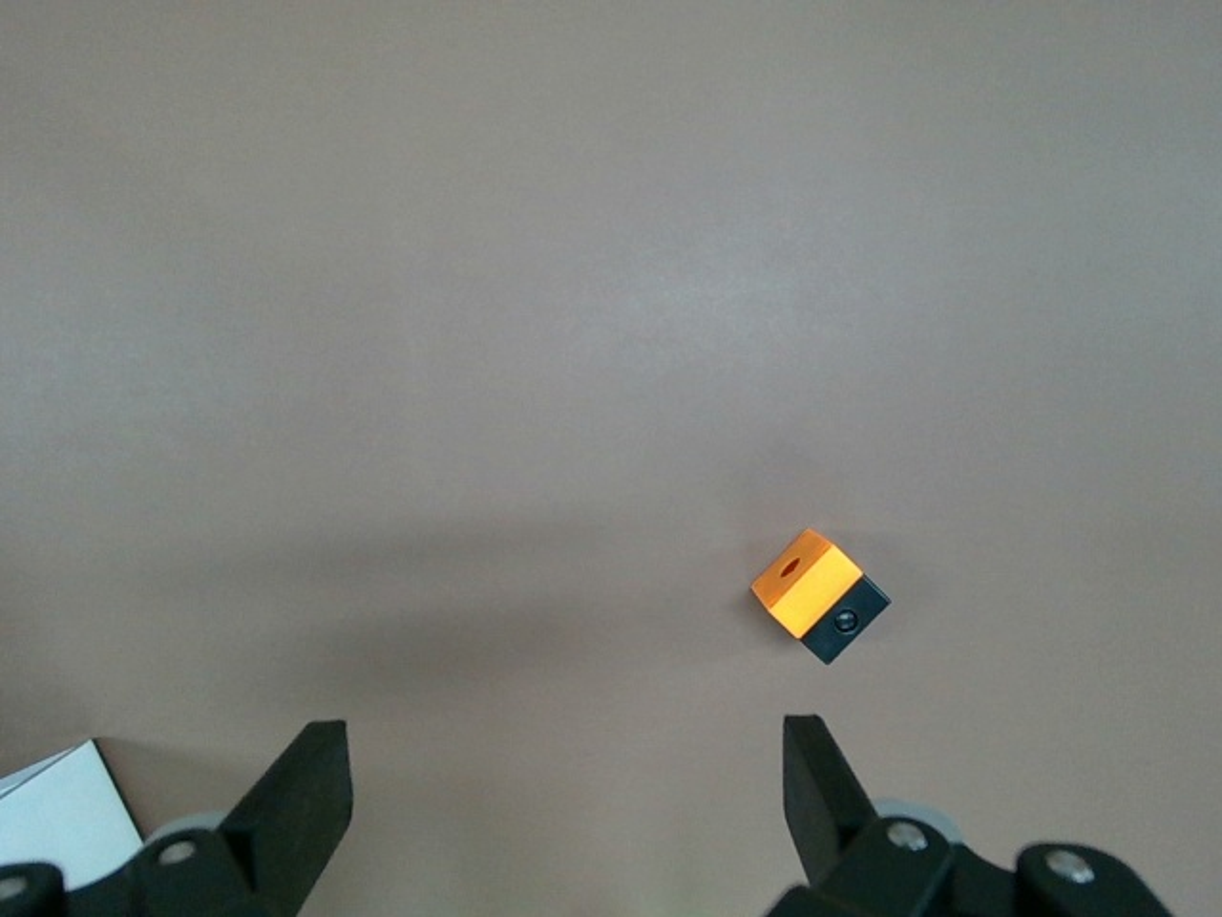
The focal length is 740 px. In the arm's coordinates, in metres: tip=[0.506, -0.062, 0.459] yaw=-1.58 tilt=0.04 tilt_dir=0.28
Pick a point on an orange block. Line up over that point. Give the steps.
Orange block: at (816, 595)
Where the gripper would land: (604, 490)
Error right in the image ≈ 0.162 m
Error up in the image ≈ -0.073 m
Image right, in the arm's axes = (cos(yaw), sin(yaw)) = (cos(-1.58), sin(-1.58)) = (-0.009, -1.000)
Image up, in the arm's axes = (-sin(yaw), cos(yaw)) = (1.000, -0.009)
Move = error right × image right + error up × image up = 0.162 × (-0.009, -1.000) + (-0.073) × (1.000, -0.009) = (-0.074, -0.161) m
New position = tip + move = (0.506, -0.062) + (-0.074, -0.161) = (0.432, -0.223) m
Length of the move = √((-0.074)² + (-0.161)²) = 0.177 m
Lined up before the move (within 0.02 m)? 0.177 ≥ 0.02, so no
